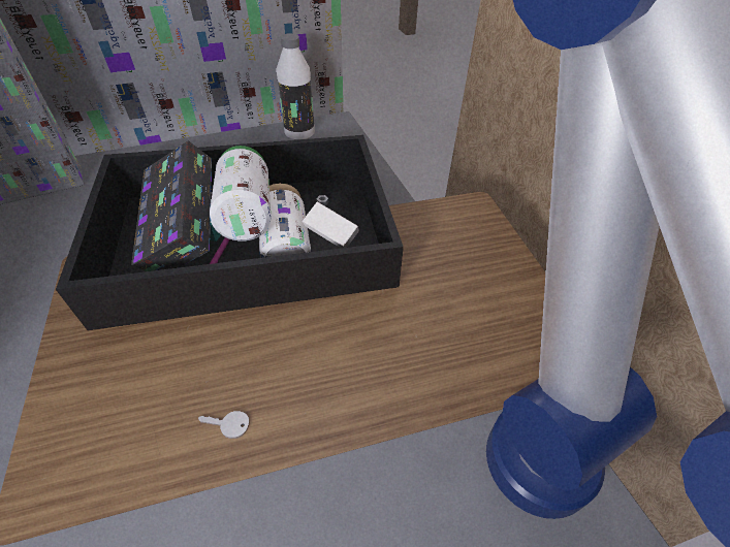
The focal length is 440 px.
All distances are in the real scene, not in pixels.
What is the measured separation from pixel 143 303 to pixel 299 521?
29.9 centimetres

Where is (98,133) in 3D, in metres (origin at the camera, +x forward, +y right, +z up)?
(0.838, -0.490, 0.258)

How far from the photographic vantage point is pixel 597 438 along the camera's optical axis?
312 millimetres

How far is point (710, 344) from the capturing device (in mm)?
192

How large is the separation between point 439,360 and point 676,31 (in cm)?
39.6

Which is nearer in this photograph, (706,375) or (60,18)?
(706,375)

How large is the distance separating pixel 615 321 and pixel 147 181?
58.9cm

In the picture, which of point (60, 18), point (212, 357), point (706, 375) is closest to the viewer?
point (212, 357)

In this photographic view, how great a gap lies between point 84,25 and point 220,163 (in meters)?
0.38

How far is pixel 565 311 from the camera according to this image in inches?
11.11

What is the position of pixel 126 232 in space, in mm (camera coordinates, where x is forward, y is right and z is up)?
(648, -341, 58)

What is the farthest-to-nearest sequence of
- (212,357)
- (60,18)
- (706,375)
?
(60,18)
(706,375)
(212,357)

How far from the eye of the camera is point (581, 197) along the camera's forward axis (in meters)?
0.24

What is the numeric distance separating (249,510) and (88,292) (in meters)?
0.29

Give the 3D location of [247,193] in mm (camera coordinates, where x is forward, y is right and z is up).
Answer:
(509, -133, 91)

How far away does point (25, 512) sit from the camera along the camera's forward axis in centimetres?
40.4

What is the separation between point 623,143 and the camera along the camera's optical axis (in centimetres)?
21.6

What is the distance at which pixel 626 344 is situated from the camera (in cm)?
28.3

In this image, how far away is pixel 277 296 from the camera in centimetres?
55.6

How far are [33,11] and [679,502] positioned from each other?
127.9cm

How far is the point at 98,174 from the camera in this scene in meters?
0.62
